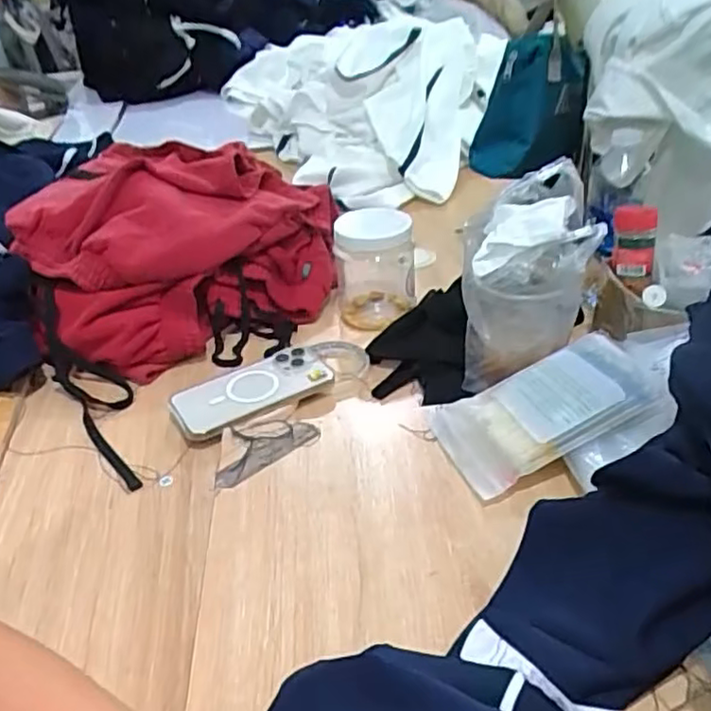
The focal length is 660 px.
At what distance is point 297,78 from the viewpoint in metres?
1.779

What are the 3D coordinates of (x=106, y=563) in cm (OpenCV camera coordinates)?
(-20.4, 17.1, 54.0)

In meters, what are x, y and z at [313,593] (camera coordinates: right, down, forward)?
(-0.029, 0.163, 0.452)

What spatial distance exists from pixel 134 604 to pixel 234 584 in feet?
0.314

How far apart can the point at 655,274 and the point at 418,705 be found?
0.495 m

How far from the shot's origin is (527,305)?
0.595 metres

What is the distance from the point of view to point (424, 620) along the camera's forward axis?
0.428 meters

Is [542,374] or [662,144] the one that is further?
[662,144]

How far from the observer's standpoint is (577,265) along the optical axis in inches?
21.70

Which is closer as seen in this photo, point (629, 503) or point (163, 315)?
point (629, 503)

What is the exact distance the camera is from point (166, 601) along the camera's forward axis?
504mm

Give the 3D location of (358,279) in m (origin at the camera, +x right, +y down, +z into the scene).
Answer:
(0.004, -0.100, 0.864)

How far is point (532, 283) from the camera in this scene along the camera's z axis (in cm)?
57.8

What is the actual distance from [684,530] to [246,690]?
0.917 ft

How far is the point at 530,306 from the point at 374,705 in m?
0.375

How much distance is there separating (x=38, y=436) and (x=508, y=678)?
52.9 centimetres

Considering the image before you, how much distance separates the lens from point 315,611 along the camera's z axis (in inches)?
17.35

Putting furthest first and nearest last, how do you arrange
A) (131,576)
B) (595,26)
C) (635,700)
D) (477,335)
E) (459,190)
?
(459,190) → (595,26) → (477,335) → (131,576) → (635,700)

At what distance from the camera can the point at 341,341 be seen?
763mm

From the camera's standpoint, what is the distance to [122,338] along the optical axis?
737 mm

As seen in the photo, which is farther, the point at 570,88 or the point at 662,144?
the point at 570,88

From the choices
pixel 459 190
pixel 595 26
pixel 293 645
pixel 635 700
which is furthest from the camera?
pixel 459 190

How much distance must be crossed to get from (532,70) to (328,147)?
1.790 ft
